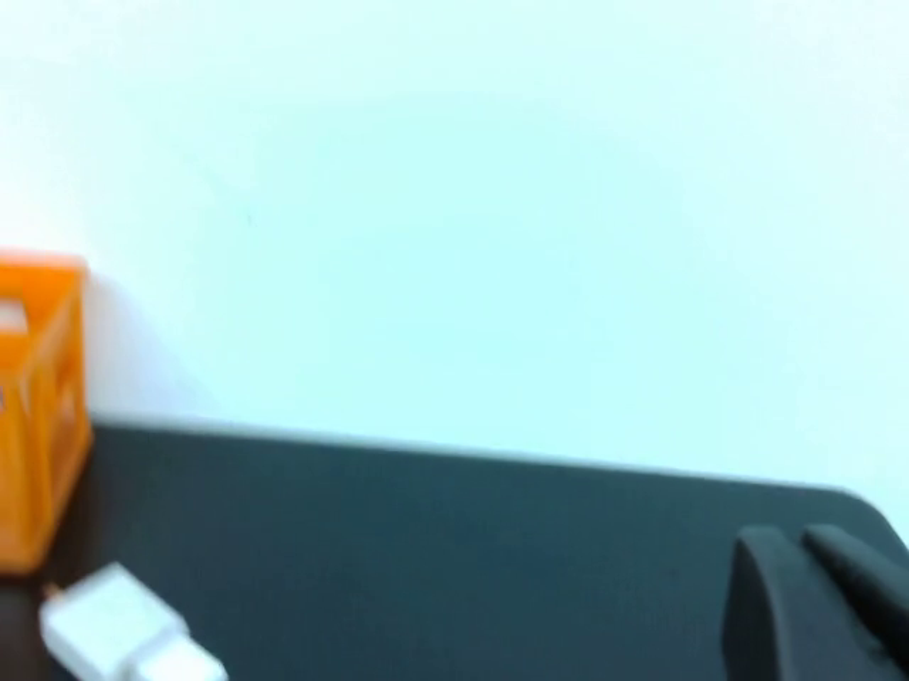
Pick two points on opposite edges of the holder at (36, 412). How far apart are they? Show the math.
True size ≈ 18.2 cm
Edges: (45, 256), (45, 558)
Size in pixels = 558 − 256 = 302 px
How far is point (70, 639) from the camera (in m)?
0.405
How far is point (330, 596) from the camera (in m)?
0.494
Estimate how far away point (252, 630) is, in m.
0.463
